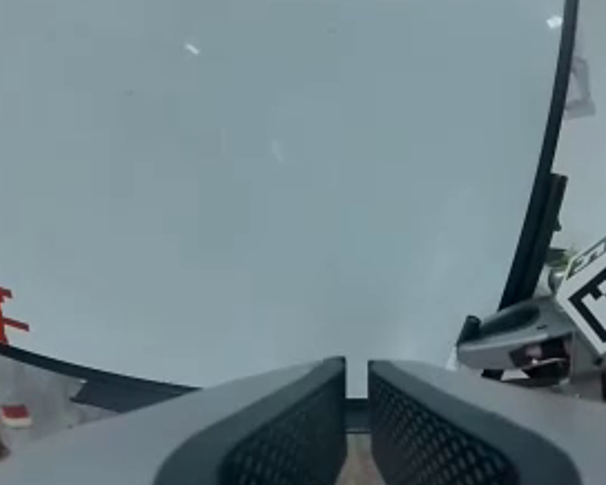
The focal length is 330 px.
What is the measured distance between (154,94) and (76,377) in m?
0.349

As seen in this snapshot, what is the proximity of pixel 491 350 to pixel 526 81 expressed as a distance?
283 mm

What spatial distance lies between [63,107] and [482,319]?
20.21 inches

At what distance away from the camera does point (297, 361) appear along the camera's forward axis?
382mm

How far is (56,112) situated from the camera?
0.279 m

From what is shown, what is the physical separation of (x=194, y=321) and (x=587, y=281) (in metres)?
0.374

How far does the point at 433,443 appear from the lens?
7.8 centimetres

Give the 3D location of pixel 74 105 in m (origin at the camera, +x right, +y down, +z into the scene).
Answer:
(-0.223, -0.124, 0.279)

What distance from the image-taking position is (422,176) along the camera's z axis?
0.315 meters

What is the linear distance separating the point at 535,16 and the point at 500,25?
0.169 feet

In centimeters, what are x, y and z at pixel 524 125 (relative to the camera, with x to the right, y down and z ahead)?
(23.7, -12.2, 29.9)

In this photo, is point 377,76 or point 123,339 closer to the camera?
point 377,76

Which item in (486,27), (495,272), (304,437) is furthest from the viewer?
(495,272)

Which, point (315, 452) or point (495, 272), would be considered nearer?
point (315, 452)

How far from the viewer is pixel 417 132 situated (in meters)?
0.299

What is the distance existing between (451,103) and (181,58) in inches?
10.21

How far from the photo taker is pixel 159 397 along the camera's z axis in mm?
381

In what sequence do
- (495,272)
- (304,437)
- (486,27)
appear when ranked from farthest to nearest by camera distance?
(495,272) > (486,27) > (304,437)

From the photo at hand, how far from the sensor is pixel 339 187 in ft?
1.036

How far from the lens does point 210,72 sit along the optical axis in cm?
27.5

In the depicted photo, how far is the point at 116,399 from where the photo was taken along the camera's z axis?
36.3 centimetres

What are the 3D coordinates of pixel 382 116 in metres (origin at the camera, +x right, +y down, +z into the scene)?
(0.073, -0.118, 0.293)

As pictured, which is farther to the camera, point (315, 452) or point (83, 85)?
point (83, 85)
